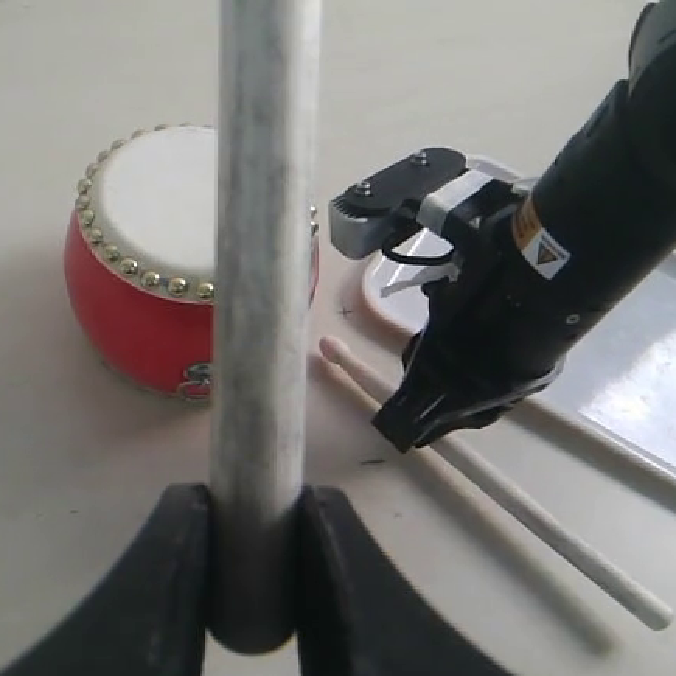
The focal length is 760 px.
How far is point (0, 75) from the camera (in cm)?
58.2
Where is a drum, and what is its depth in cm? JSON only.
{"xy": [140, 233], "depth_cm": 36.2}
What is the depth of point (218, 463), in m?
0.11
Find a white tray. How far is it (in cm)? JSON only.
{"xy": [655, 384], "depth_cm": 49.0}
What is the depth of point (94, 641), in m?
0.07
